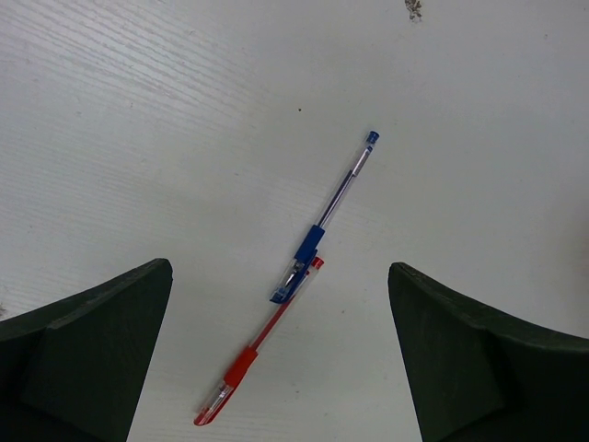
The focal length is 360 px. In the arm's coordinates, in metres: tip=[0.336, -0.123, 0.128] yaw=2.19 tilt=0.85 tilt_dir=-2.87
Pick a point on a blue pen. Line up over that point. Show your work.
Blue pen: at (306, 253)
Spot straight below the gripper: (228, 235)
Offset right in the picture ≈ 0.056 m
Offset up in the picture ≈ -0.015 m
Picture right, in the arm's axes = (cos(yaw), sin(yaw)) = (cos(2.19), sin(2.19)) = (-0.580, 0.814)
Picture up, in the arm's axes = (-sin(yaw), cos(yaw)) = (-0.814, -0.580)
Move = offset right · picture right + offset up · picture up = 0.056 · (-0.580, 0.814) + (-0.015) · (-0.814, -0.580) = (-0.020, 0.054) m
Goal = tip + move = (0.336, -0.123) + (-0.020, 0.054) = (0.316, -0.069) m
Distance to move = √((-0.020)² + 0.054²) = 0.058 m
Already lined up (within 0.02 m)? 0.058 ≥ 0.02, so no
